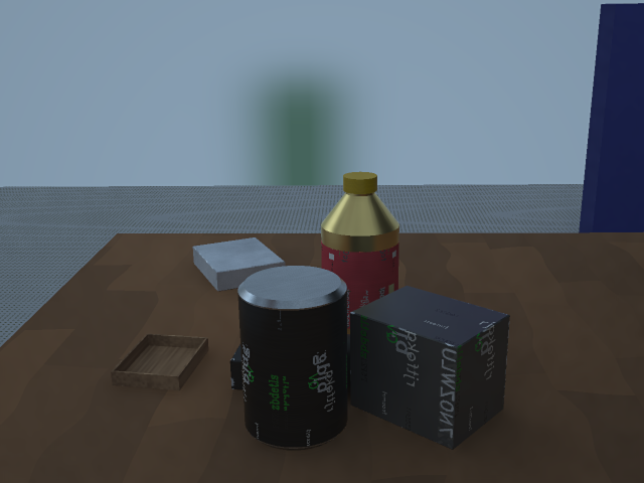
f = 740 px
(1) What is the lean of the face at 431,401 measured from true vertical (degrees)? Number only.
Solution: 0
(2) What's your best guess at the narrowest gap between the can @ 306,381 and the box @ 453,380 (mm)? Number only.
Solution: 10
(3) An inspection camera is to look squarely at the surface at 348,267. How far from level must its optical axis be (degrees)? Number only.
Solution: 0
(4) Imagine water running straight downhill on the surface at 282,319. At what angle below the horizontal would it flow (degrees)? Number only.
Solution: 90
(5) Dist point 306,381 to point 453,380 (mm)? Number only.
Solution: 96
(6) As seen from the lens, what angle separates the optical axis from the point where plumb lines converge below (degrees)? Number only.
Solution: 72
